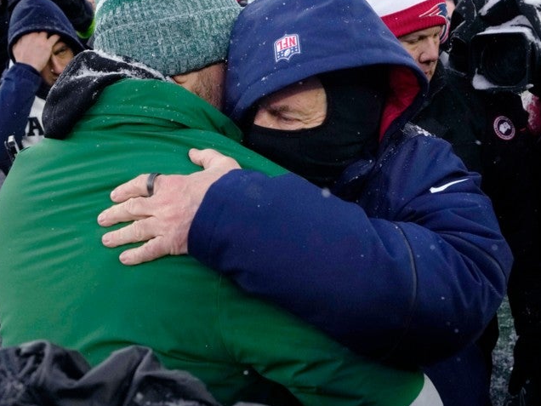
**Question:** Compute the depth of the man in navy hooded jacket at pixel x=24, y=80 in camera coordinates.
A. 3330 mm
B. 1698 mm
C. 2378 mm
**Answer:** C.

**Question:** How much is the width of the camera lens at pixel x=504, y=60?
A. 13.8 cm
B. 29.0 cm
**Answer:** A.

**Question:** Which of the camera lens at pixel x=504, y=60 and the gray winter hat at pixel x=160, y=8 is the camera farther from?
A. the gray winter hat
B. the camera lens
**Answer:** B.

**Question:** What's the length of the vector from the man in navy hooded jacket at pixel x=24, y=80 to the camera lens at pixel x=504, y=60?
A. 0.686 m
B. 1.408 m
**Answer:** B.

